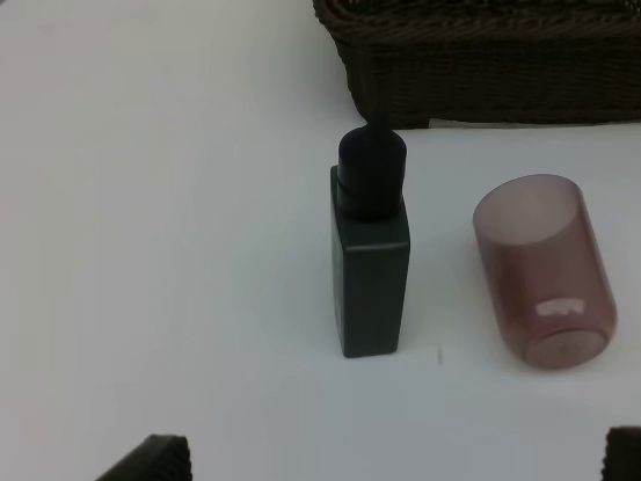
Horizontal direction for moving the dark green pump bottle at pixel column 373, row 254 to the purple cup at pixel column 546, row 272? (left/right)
right
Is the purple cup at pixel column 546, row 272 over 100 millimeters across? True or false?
False
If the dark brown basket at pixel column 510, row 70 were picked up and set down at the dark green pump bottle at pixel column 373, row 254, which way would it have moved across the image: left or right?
left
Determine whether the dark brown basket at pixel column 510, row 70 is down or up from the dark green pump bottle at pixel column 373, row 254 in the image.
up
